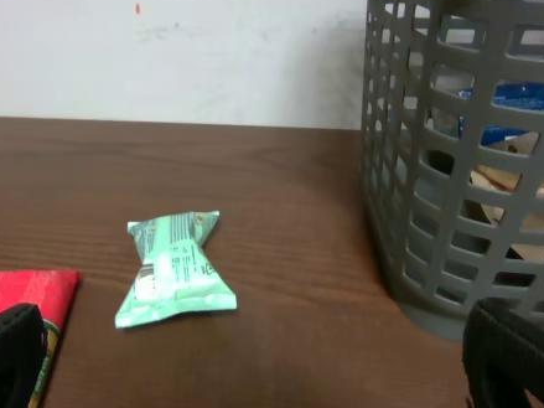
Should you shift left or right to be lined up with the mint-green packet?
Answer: left
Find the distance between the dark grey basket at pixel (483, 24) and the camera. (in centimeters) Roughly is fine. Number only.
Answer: 18
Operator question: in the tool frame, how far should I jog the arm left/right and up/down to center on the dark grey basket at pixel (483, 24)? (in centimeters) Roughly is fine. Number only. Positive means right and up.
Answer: (11, 6)
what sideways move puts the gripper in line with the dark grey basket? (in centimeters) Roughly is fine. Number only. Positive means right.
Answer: 11
